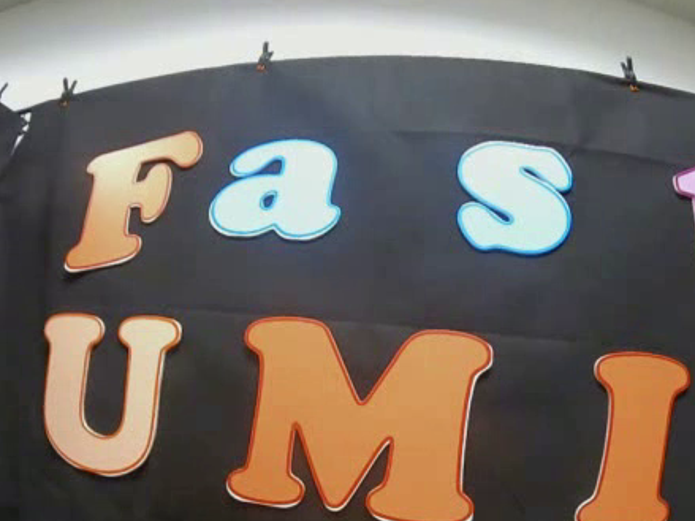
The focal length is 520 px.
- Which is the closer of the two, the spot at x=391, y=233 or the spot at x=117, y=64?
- The spot at x=391, y=233.
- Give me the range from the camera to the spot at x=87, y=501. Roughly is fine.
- 73 cm.
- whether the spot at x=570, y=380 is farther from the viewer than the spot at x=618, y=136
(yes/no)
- No.
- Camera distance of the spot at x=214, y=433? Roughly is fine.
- 74 cm.
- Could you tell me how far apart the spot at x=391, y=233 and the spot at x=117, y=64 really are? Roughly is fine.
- 98 cm.
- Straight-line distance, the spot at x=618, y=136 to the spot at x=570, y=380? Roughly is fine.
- 54 cm.
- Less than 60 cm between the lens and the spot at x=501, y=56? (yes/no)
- No.
